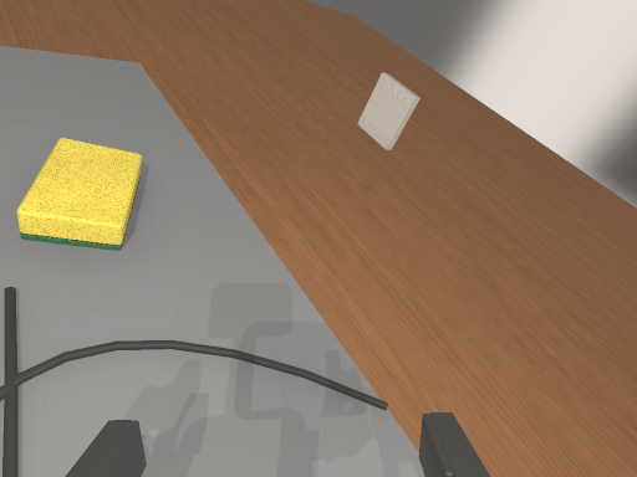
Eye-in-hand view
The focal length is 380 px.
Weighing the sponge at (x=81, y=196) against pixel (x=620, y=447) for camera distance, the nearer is the sponge at (x=81, y=196).
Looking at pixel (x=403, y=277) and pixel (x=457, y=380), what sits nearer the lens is pixel (x=457, y=380).
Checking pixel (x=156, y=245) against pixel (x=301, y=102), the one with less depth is pixel (x=156, y=245).
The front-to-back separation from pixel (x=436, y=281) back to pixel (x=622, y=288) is 0.61 meters.
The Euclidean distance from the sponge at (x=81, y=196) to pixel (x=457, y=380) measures 1.18 meters.
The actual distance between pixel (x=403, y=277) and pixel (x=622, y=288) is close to 1.53 meters.
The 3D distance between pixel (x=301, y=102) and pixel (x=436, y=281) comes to 1.45 meters.
